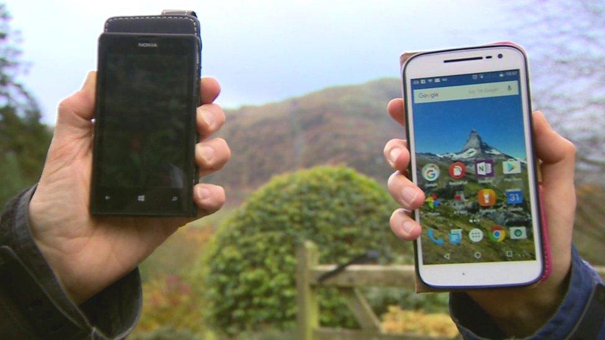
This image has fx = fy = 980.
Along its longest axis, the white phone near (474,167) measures 15 cm.
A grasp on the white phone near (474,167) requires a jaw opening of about 8 cm.
